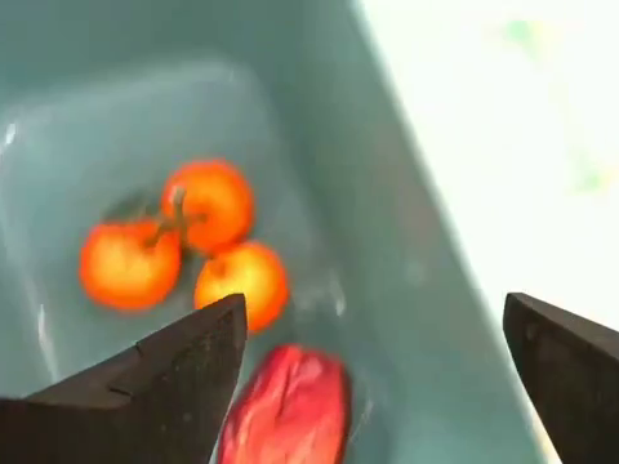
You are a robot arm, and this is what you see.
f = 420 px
Are the camera and point (356, 272) separated by more than 160 mm? True or false?
=> true
Which is nearer to us in this shot, the vine at (182, 245) or point (613, 25)?
=> the vine at (182, 245)
farther from camera: point (7, 93) or point (544, 398)?
=> point (7, 93)
What's the z-distance of point (275, 47) from the camera? A rough figure will do.
=> 203 mm
Work out how much farther point (292, 428) lies from the camera than point (550, 413) does. A rough figure will do.
=> 94 mm
Determine the distance from the vine at (182, 245) to point (292, 428). A rough figure will do.
=> 106 mm
